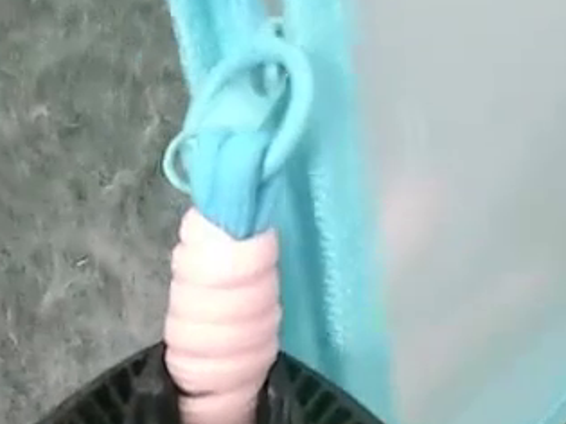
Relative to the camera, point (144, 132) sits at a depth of 25.9 centimeters.
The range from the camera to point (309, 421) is 11.6 centimeters.
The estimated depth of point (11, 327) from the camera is 25.4 centimeters.
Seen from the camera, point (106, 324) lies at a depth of 25.7 centimeters.
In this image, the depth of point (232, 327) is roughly 12.2 centimeters.
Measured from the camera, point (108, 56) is 25.7 centimeters away.
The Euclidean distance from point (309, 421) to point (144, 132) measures 16.0 centimeters.
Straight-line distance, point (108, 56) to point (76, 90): 1.5 centimeters.
